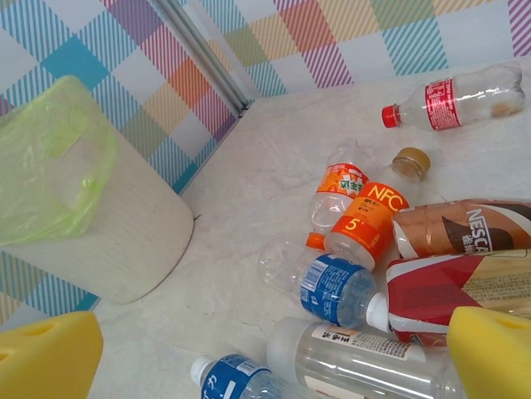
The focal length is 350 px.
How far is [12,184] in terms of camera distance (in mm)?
392

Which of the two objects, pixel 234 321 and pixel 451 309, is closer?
pixel 451 309

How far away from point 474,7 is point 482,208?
1.081 feet

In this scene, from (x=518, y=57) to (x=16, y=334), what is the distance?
597 mm

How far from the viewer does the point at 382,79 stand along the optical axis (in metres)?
0.63

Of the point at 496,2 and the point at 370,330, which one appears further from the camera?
the point at 496,2

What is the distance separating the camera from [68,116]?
43.4 cm

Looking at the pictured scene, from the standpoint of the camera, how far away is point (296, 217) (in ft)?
1.64

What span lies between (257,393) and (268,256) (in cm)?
13.8

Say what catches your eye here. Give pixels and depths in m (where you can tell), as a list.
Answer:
- blue bottle [338, 288]: 0.316 m
- clear bottle [359, 354]

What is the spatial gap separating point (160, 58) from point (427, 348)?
2.475ft

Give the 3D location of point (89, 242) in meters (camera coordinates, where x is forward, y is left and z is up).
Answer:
(0.473, 0.238, -0.058)

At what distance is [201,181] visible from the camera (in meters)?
0.73

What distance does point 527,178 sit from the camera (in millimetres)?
351

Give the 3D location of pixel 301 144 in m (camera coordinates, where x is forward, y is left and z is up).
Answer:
(0.617, -0.064, 0.097)

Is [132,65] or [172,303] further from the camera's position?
[132,65]

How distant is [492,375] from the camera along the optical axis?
7.6 cm

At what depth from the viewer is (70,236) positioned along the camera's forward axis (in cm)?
45.1
